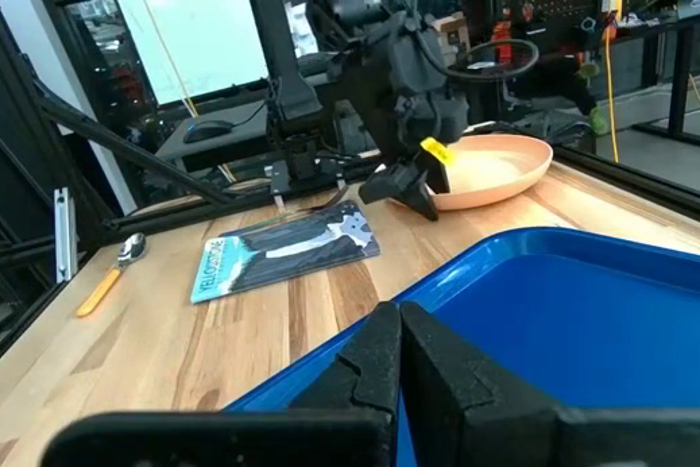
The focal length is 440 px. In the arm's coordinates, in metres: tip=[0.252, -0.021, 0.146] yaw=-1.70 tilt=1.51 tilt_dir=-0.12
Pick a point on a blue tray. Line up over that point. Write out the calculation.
Blue tray: pixel (631, 324)
Going straight down, the gripper lands: below the picture
Offset right in the picture: about 0.157 m
Offset up in the picture: about 0.172 m
Picture right, in the arm's axes = (cos(yaw), sin(yaw)) = (cos(-1.70), sin(-1.70)) = (-0.129, -0.992)
Picture up, in the arm's axes = (-sin(yaw), cos(yaw)) = (0.992, -0.129)
Move = offset right * picture right + offset up * picture up = 0.157 * (-0.129, -0.992) + 0.172 * (0.992, -0.129) = (0.150, -0.178) m
New position = tip + move = (0.252, -0.021) + (0.150, -0.178) = (0.402, -0.199) m
Length of the move = sqrt(0.150^2 + (-0.178)^2) = 0.233 m
Lined up already (within 0.02 m)? 0.233 >= 0.02, so no
